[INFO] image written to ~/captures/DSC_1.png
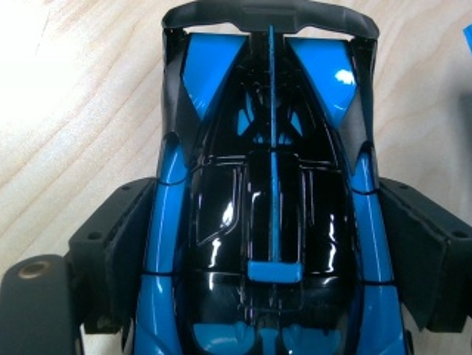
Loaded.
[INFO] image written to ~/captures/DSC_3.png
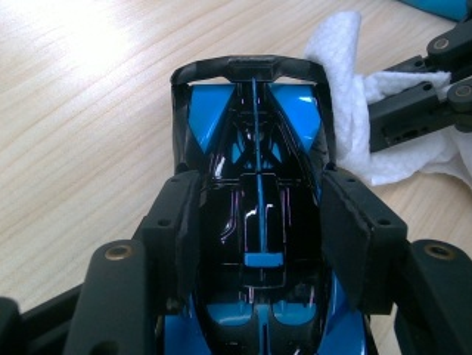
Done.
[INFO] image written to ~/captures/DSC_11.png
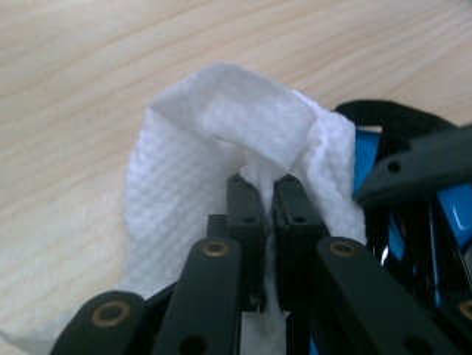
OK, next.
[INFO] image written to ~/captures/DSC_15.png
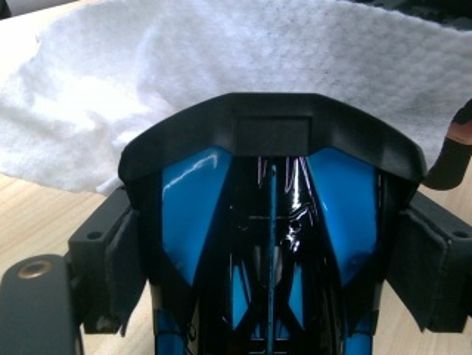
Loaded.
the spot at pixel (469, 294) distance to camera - 0.064 m
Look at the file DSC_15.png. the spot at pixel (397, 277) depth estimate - 0.081 m
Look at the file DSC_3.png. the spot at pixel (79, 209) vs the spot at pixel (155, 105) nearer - The spot at pixel (79, 209)
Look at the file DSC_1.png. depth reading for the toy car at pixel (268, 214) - 0.073 m
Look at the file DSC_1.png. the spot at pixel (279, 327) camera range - 0.068 m
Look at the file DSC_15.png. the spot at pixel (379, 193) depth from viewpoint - 0.074 m
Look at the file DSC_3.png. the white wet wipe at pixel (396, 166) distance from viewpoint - 0.145 m
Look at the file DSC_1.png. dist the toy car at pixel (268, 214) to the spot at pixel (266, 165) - 0.012 m
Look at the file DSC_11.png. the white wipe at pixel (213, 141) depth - 0.096 m
